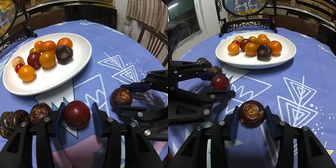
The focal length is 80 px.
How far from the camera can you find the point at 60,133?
100 millimetres

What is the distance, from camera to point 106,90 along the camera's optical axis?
146mm

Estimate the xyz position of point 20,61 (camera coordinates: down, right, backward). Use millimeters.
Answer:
(-63, -169, -157)

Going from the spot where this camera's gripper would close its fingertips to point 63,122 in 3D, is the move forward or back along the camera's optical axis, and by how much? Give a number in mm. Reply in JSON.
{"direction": "back", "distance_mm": 19}

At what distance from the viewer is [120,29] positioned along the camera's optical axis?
110.9cm

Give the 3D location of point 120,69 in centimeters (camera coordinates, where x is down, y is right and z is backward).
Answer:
(-3.5, 9.1, -17.9)

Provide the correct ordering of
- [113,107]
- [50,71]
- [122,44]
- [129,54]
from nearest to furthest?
[113,107] → [50,71] → [129,54] → [122,44]

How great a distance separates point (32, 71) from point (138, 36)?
4.995 ft

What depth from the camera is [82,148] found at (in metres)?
0.088

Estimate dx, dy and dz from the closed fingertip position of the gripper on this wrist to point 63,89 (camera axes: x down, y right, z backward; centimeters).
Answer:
(-2.6, -2.8, -1.6)

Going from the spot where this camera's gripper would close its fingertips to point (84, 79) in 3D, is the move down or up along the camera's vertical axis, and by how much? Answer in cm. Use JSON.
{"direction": "up", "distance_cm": 4.6}

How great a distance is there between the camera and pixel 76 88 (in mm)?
147

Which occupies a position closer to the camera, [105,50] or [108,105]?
[108,105]

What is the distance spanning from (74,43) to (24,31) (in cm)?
39.3

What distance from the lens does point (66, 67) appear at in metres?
0.172

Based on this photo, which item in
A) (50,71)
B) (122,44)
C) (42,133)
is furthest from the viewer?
(122,44)

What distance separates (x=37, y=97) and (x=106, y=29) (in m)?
0.449

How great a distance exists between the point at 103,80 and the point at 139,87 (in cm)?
7.5

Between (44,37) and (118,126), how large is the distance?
333 mm

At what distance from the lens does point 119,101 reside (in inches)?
4.49

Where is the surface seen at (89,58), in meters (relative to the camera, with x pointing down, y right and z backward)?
(-0.050, 0.011, -0.148)

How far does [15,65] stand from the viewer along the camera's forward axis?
0.149 meters

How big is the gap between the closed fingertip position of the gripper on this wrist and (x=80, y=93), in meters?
0.022

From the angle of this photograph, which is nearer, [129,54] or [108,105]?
[108,105]

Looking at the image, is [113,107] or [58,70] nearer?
[113,107]

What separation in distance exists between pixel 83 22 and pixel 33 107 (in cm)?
60.5

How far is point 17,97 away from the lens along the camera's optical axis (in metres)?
0.129
